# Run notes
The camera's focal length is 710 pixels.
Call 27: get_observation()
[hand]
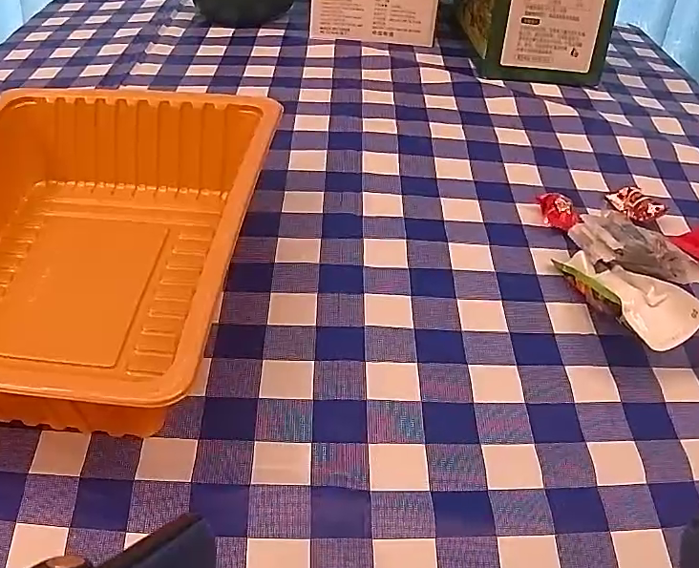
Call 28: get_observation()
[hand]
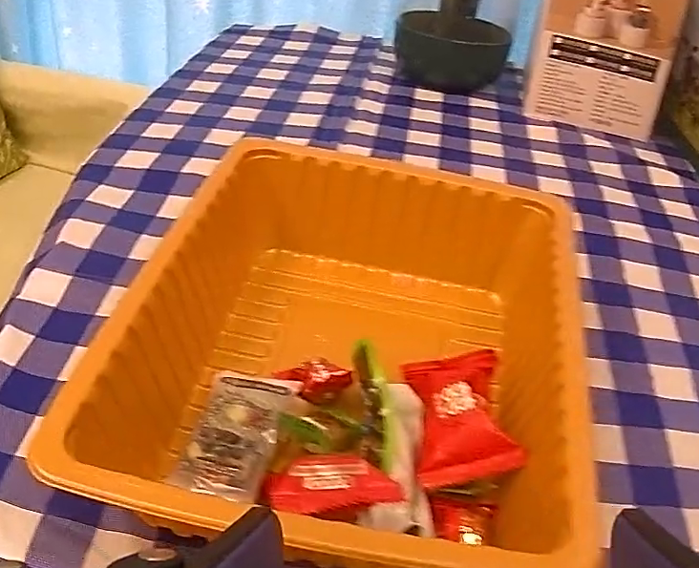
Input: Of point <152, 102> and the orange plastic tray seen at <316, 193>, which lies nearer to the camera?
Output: the orange plastic tray seen at <316, 193>
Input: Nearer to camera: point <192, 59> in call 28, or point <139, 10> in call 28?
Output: point <192, 59> in call 28
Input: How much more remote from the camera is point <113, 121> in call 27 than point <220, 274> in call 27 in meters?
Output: 0.146 m
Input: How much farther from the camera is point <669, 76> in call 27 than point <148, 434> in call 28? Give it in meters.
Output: 0.422 m
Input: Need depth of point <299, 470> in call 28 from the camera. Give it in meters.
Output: 0.272 m
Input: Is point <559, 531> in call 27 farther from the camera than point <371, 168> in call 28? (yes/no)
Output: no
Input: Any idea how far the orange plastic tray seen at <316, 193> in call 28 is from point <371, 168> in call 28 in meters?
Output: 0.039 m
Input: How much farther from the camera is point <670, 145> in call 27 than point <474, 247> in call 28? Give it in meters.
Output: 0.157 m
